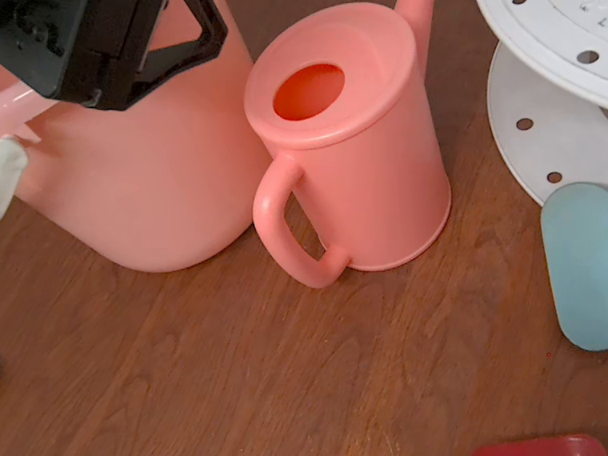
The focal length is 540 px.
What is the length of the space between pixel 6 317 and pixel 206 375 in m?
0.218

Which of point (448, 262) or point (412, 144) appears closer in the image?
point (412, 144)

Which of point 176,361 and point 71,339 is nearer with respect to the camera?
point 176,361

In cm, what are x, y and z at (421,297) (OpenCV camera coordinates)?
(7.2, 4.0, 32.3)

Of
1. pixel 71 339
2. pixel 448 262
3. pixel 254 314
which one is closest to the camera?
pixel 448 262

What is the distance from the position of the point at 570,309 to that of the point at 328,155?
14.8 cm

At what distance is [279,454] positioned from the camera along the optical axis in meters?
0.306

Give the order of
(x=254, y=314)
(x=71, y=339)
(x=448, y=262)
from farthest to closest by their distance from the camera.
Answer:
1. (x=71, y=339)
2. (x=254, y=314)
3. (x=448, y=262)

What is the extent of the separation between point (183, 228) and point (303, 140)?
0.433ft

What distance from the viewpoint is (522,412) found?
265mm

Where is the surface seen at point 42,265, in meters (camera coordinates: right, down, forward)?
(-0.225, 0.033, 0.489)

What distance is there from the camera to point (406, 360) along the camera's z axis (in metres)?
0.305

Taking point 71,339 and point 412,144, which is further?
point 71,339

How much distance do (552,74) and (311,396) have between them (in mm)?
207

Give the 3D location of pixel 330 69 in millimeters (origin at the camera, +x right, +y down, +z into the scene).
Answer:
(15, -76, 290)

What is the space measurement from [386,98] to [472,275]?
120 mm

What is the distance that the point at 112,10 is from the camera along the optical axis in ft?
0.703

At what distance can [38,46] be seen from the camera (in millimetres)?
215

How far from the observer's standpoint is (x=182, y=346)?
37.7 centimetres

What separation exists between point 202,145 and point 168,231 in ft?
0.211

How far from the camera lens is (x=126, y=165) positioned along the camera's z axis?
317mm

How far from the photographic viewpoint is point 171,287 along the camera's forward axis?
41.2 cm

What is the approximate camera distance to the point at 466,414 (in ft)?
0.903
